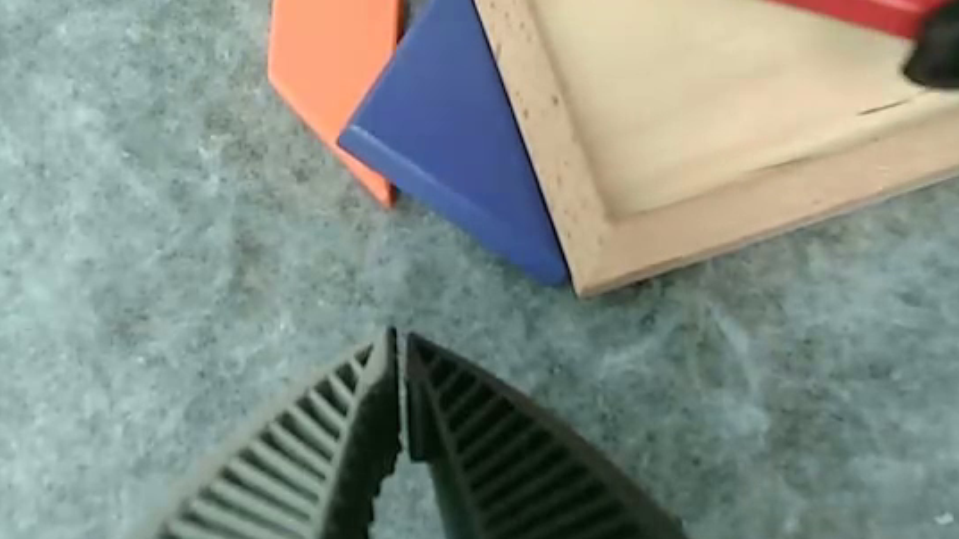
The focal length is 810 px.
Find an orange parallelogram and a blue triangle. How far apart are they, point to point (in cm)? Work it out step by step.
Orange parallelogram: at (331, 9), depth ≈ 14.9 cm
Blue triangle: at (449, 116), depth ≈ 13.5 cm
Gap in the image plane ≈ 3.1 cm
Depth gap = 14.9 − 13.5 = 1.4 cm
Distance = √(gap in the image plane² + depth gap²) = √(3.1² + 1.4²) = 3.4 cm
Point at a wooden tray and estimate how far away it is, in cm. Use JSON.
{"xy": [536, 125], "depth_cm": 13.3}
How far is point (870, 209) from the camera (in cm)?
13.6
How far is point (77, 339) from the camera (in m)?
0.141
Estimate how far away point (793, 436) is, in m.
0.132
